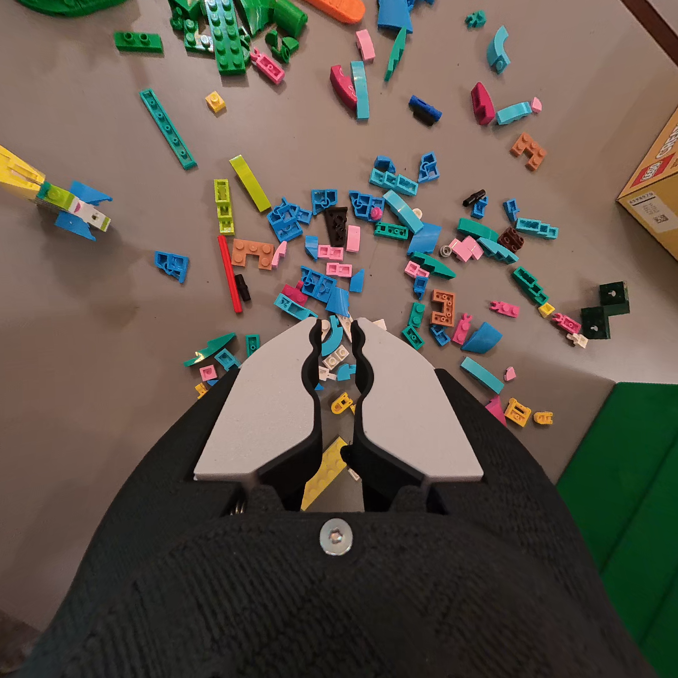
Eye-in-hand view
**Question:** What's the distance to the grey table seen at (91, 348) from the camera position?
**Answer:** 16.3 cm or so.

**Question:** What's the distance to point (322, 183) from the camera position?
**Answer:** 18.6 cm or so.

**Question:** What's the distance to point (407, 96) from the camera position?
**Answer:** 19.6 cm or so.

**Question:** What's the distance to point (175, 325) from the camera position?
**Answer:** 17.1 cm or so.

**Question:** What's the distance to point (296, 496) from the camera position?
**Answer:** 17.8 cm or so.

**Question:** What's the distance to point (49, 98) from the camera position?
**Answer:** 16.0 cm or so.

